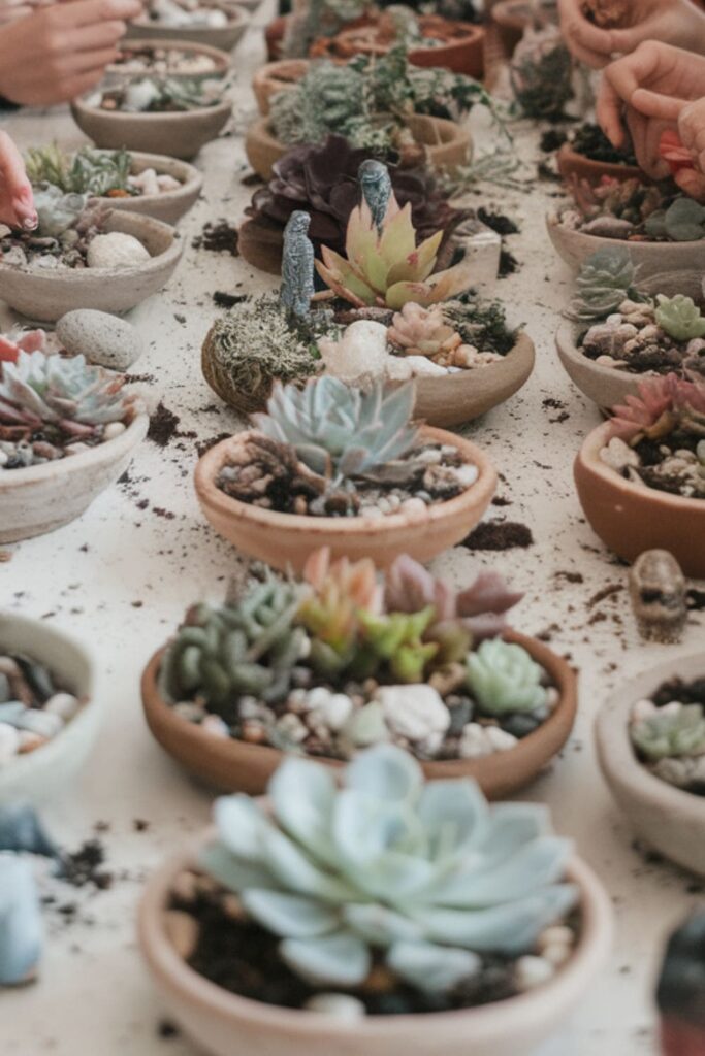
Please tell me whether the succulent arrangement at (364, 882) or the terracotta bowl at (429, 393) is farther from the camera.
the terracotta bowl
Real size comparison: the terracotta bowl at (429, 393) versus the small ceramic figurine at (297, 265). Which is bigger?
the terracotta bowl
Tell me how far it is between the stone bowl at (345, 531) and the gray ceramic bowl at (151, 129). (in feet) No need to be exact. Don't use digits.
three feet
